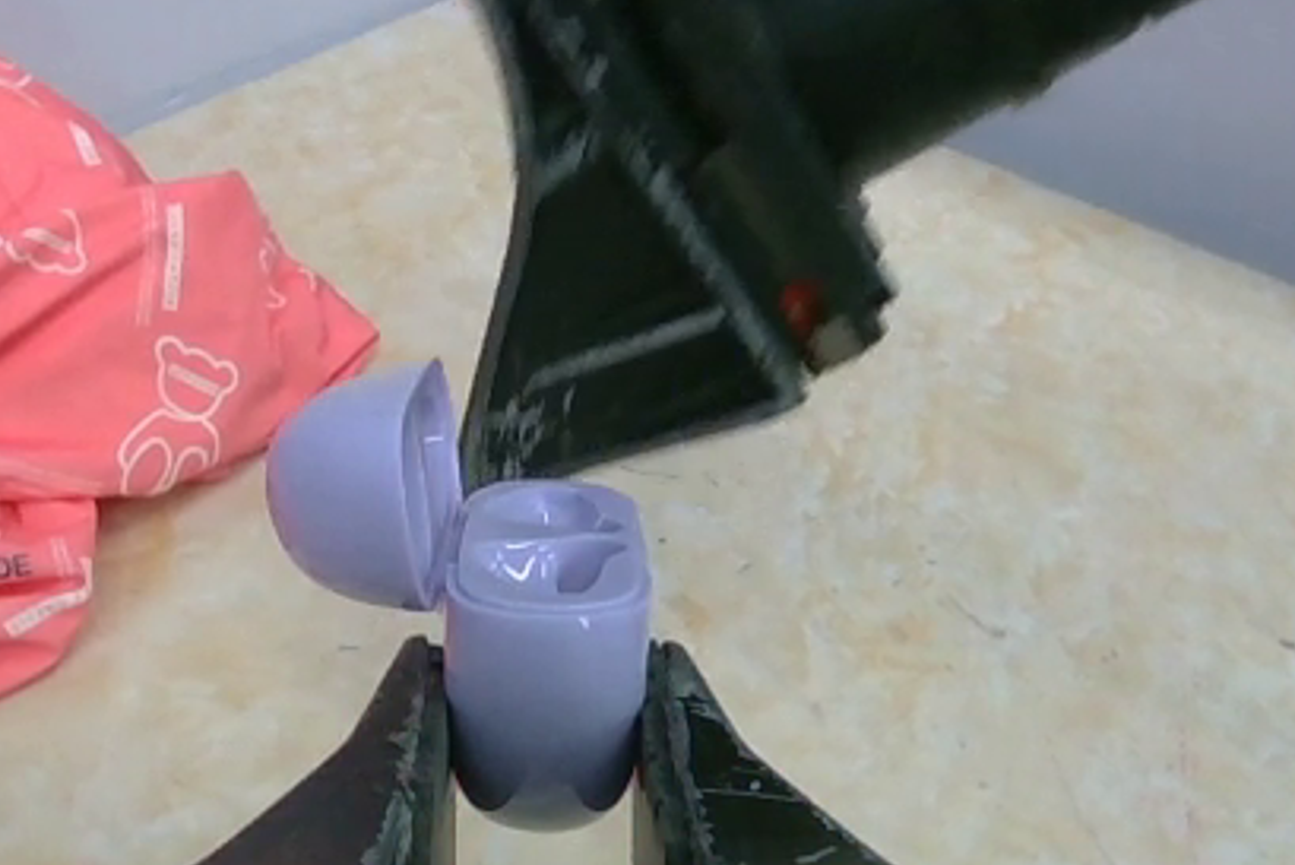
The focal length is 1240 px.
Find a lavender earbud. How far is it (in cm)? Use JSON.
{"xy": [536, 562], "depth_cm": 11.9}
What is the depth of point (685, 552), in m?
0.49
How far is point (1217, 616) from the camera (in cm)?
48.9
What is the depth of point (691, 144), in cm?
20.7
